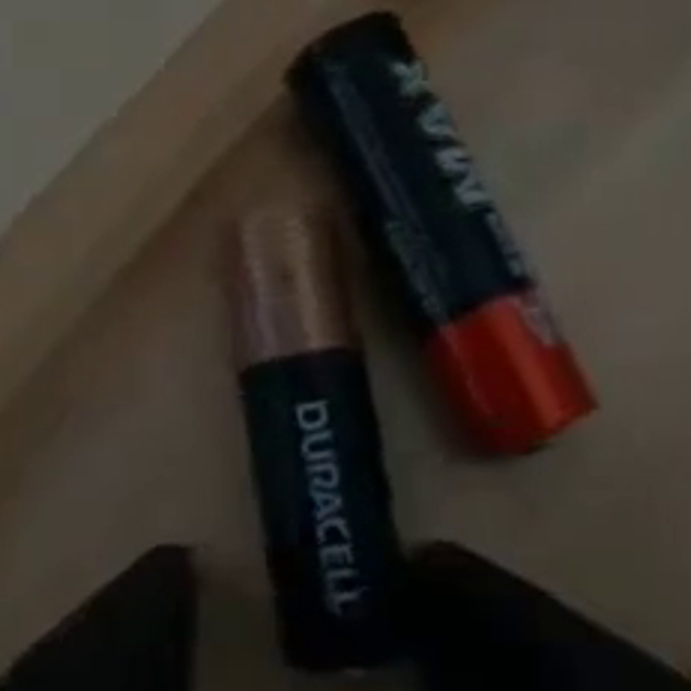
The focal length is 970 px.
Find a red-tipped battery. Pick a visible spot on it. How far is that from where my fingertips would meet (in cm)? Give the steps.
Where the fingertips would meet: pixel (300, 594), depth ≈ 11.0 cm
Red-tipped battery: pixel (432, 225), depth ≈ 9.6 cm
Ahead = object depth - fingertip depth = 9.6 - 11.0 = -1.4 cm
Right of the fingertips ≈ 1.2 cm
Down from the fingertips ≈ -3.9 cm
Distance = √(ahead² + right² + down²) = √((-1.4)² + 1.2² + (-3.9)²) = 4.3 cm
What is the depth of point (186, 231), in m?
0.11
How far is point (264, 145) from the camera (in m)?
0.11
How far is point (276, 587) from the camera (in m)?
0.10
